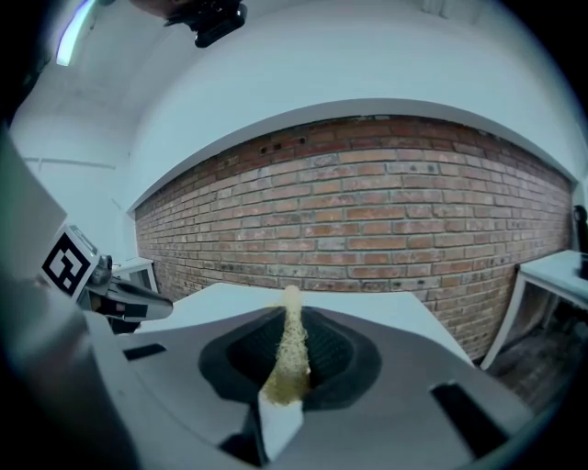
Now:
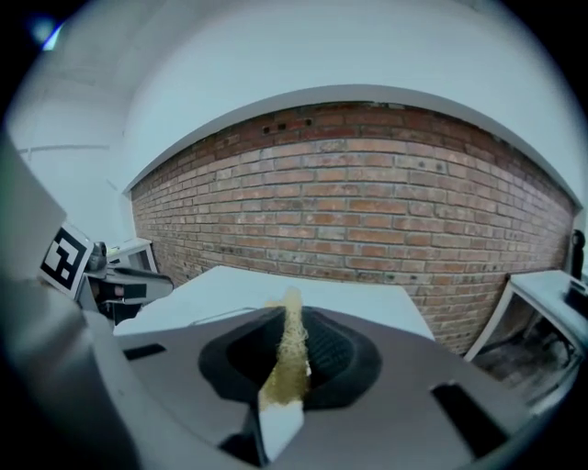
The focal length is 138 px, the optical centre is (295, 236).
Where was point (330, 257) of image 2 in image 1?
[332, 269]
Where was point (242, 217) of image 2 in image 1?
[242, 233]
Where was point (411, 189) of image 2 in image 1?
[406, 193]
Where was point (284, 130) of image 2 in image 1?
[280, 150]
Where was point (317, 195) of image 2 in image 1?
[314, 207]
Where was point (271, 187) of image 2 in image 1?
[269, 203]
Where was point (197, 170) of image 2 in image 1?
[199, 190]
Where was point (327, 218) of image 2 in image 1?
[326, 229]
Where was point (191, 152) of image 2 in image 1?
[193, 174]
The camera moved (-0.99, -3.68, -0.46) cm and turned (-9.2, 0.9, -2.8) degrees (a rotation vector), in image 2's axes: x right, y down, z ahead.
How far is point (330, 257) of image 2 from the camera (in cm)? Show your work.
Match in image 1: (332, 269)
Lens distortion: small
With the camera's turn undone = (332, 269) rotated by (9.2, -0.9, 2.8) degrees = (328, 248)
Shift in y = 248 − 257 = -9 px, too small to triangulate
Depth by eye ≈ 57.4 cm
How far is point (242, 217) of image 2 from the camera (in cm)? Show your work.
Match in image 1: (242, 233)
Lens distortion: small
With the camera's turn undone = (242, 233) rotated by (9.2, -0.9, 2.8) degrees = (239, 208)
Shift in y = 208 − 217 = -9 px, too small to triangulate
Depth by eye ≈ 66.1 cm
